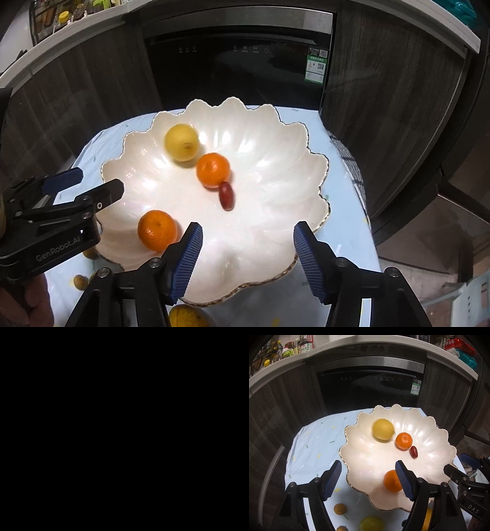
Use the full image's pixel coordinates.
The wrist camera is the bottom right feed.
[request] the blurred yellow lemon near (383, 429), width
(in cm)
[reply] 6.1 centimeters or so.
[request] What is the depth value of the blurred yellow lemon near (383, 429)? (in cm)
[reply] About 23.2 centimeters from the camera.
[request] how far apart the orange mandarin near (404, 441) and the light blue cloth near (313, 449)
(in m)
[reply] Around 0.258 meters, point to point.
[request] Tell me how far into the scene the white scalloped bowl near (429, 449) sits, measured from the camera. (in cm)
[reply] Looks like 22.5 centimeters.
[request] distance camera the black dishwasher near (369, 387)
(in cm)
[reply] Roughly 42.8 centimeters.
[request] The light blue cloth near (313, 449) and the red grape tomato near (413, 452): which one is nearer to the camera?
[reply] The red grape tomato, by the look of it.
